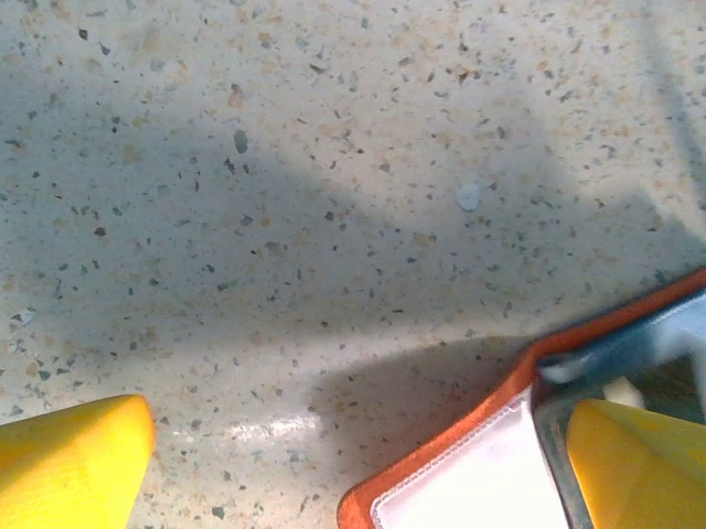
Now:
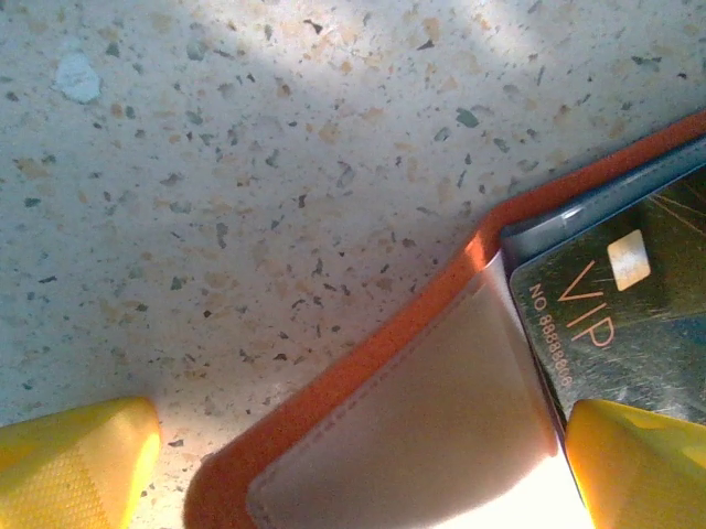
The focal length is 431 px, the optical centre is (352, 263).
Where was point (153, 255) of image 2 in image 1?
[464, 311]
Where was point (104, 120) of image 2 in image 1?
[472, 224]
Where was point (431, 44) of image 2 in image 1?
[655, 229]
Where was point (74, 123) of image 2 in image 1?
[455, 221]
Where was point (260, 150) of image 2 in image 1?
[547, 264]
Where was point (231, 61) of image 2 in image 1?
[551, 209]
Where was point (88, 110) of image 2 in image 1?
[466, 215]
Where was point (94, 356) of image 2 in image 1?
[400, 369]
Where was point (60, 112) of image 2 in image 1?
[450, 212]
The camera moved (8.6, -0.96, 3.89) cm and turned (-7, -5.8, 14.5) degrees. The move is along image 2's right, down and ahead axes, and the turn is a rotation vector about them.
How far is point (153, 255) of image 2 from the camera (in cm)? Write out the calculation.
In image 1: (464, 311)
Lens distortion: small
With the camera's turn undone = (464, 311) rotated by (7, 5.8, -14.5) degrees = (513, 223)
Parallax in x = 513 - 153 = 360 px
Pixels from centre = 513 - 352 = 161 px
Depth = (focal length · move right - pixels from centre · move ahead) / parallax = (431 · 8.6 - 161 · 3.89) / 360 = (3706.6 - 626.29) / 360 = 3080.31 / 360 = 8.6 cm
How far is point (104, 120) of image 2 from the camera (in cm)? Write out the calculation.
In image 1: (472, 224)
Lens distortion: small
With the camera's turn undone = (472, 224) rotated by (7, 5.8, -14.5) degrees = (502, 132)
Parallax in x = 502 - 104 = 398 px
Pixels from centre = 502 - 352 = 150 px
Depth = (focal length · move right - pixels from centre · move ahead) / parallax = (431 · 8.6 - 150 · 3.89) / 398 = (3706.6 - 583.5) / 398 = 3123.1 / 398 = 7.8 cm
